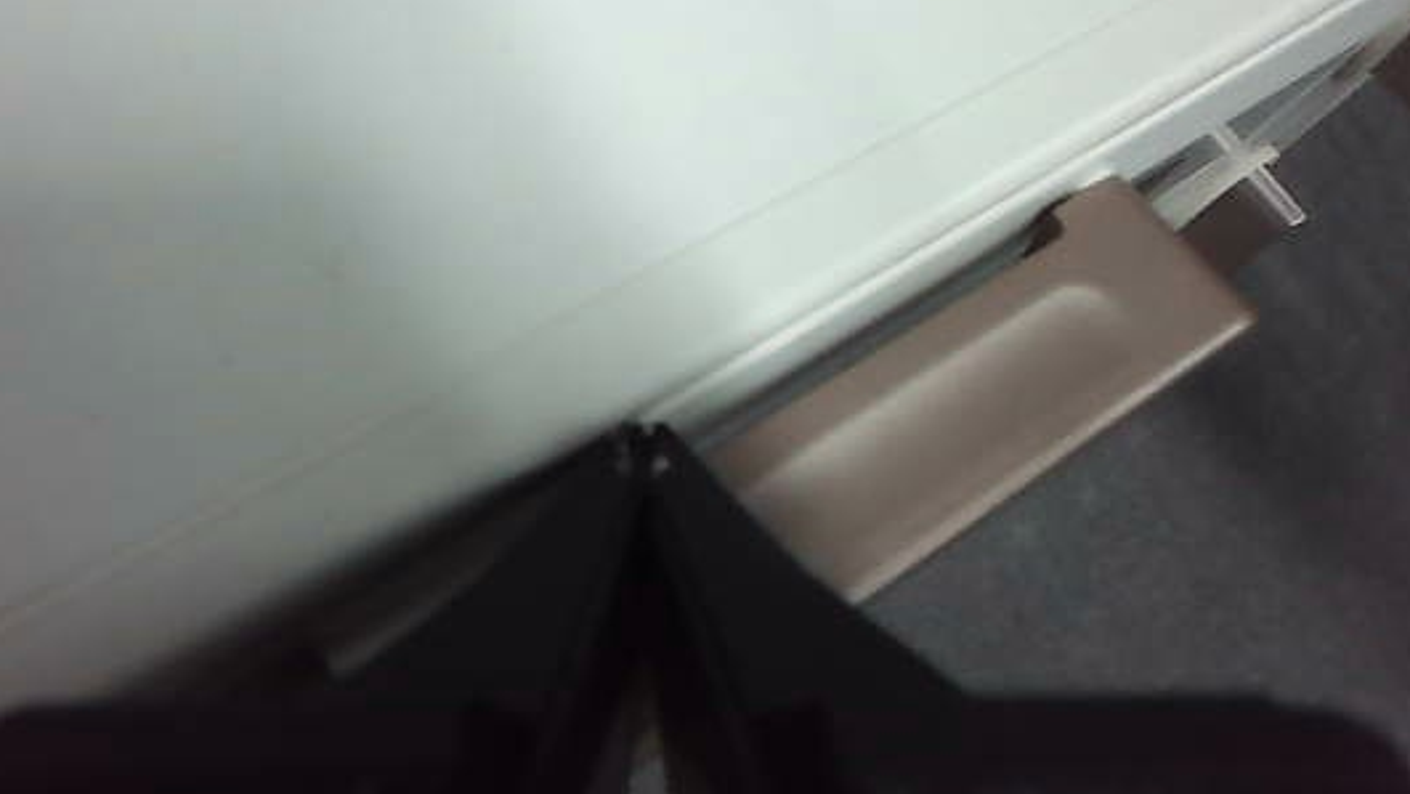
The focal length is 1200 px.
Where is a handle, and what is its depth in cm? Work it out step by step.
Position in the image: (981, 397)
Edge pixels: (930, 319), (1039, 472)
Span in pixels = √((1039 - 930)² + (472 - 319)²) = 188 px
Physical span ≈ 2.3 cm
Depth = focal length · physical span / span in pixels = 1200 · 2.3 / 188 = 14.7 cm
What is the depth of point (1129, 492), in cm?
35.2
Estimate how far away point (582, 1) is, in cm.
15.5
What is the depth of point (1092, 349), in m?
0.153
